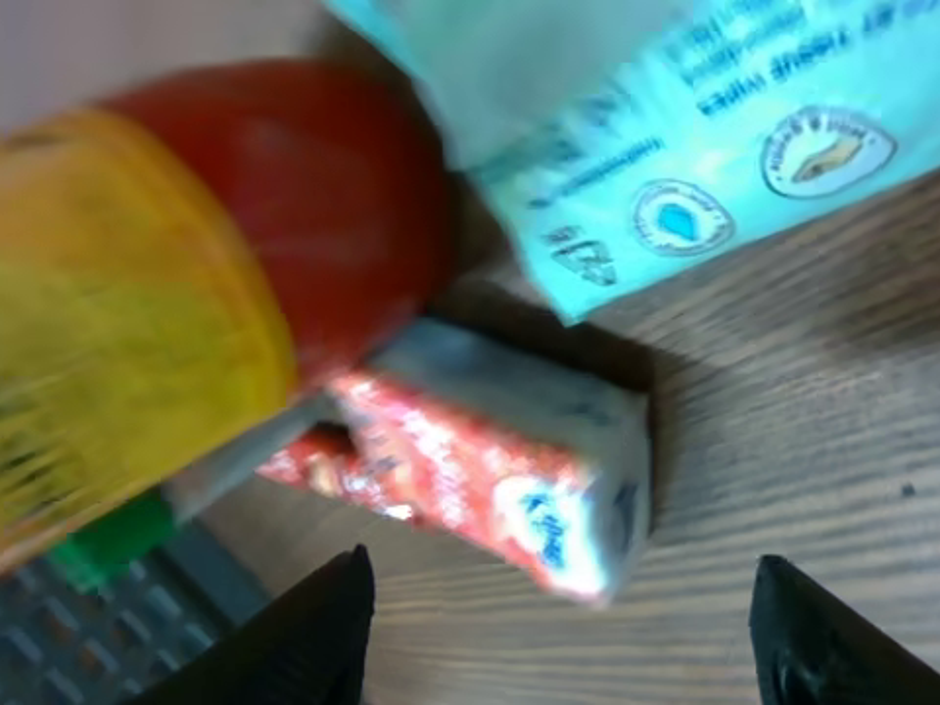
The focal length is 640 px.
Relative to the camera, the bottle at (196, 234) sits at a depth of 9.1 cm.
The in-plane displacement between the gripper axis and the bottle at (196, 234) amounts to 5.2 cm to the left and 4.9 cm up.
